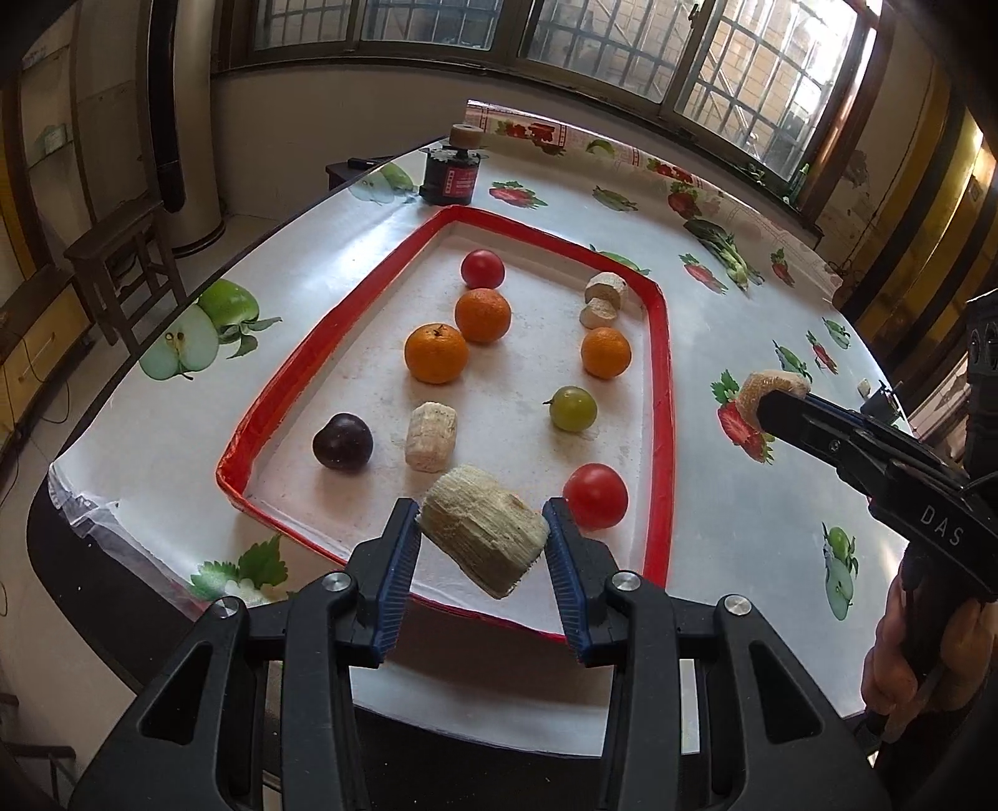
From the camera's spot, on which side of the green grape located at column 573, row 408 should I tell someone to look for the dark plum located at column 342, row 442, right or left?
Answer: left
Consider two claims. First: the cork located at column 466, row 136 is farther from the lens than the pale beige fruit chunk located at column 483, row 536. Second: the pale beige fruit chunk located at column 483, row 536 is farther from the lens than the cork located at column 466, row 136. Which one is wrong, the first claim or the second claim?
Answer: the second claim
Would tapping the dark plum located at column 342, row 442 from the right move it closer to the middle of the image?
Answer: no
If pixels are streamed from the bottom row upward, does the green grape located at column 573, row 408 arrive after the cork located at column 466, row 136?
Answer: no
